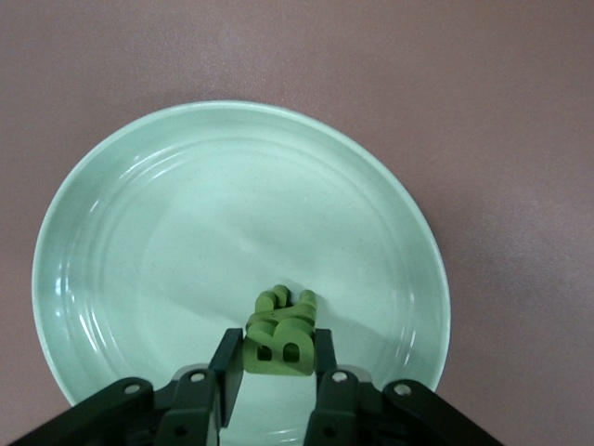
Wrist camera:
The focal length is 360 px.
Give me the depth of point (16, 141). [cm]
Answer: approx. 19.0 cm
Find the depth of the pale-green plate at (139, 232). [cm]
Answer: approx. 18.8 cm
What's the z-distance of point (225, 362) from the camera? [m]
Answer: approx. 0.129 m
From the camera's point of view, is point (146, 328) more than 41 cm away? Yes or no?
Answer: no
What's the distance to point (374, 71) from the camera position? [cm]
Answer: approx. 16.8 cm
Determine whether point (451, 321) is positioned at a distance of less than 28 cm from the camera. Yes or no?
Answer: yes
